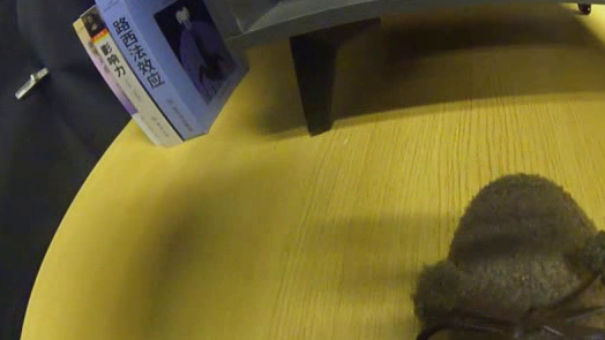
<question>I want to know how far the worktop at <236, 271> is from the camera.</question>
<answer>27.6 cm</answer>
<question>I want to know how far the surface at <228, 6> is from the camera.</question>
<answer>24.6 cm</answer>
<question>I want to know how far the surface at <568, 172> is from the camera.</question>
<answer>21.5 cm</answer>
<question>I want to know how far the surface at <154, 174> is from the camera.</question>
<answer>44.4 cm</answer>
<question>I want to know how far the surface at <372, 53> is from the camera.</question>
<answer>43.6 cm</answer>
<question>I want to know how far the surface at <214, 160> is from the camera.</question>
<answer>39.8 cm</answer>
